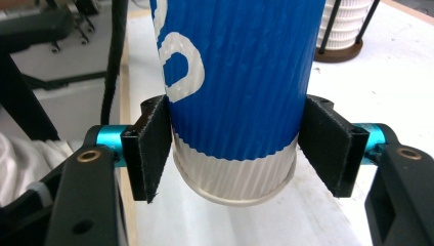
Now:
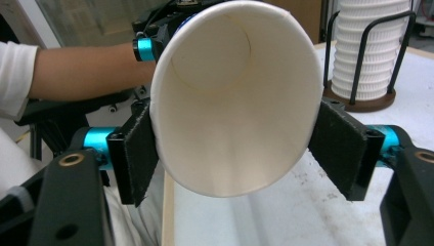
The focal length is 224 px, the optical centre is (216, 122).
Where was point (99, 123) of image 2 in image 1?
[40, 65]
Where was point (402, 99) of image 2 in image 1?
[367, 50]
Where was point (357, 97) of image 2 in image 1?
[327, 46]
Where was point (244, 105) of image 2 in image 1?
hidden
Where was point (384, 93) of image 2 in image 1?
[352, 43]
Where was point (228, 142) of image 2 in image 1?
hidden
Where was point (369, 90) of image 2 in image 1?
[339, 39]
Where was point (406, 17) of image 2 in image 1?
out of view
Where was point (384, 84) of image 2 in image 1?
[354, 33]
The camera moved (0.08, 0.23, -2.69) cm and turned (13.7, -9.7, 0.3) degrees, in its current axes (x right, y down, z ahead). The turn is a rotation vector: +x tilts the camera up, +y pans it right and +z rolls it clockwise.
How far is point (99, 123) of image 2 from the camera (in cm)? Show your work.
Match in image 1: (40, 65)
Lens distortion: small
With the camera's turn undone = (40, 65) rotated by (-13.7, 9.7, -0.3) degrees = (98, 124)
Disparity in x = 98 - 99 = -1 px, too small to triangulate
Estimated depth: about 173.8 cm
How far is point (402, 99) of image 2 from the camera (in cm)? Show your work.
Match in image 1: (367, 50)
Lens distortion: small
With the camera's turn undone = (367, 50) rotated by (-13.7, 9.7, -0.3) degrees = (419, 99)
Disparity in x = 419 - 402 = 17 px
Pixels from centre = 419 - 216 = 203 px
Depth = (focal length * move right - pixels from centre * move ahead) / disparity = (224 * 0.08 - 203 * (-2.69)) / 17 = (17.92 - (-546.07)) / 17 = 563.99 / 17 = 33.2 cm
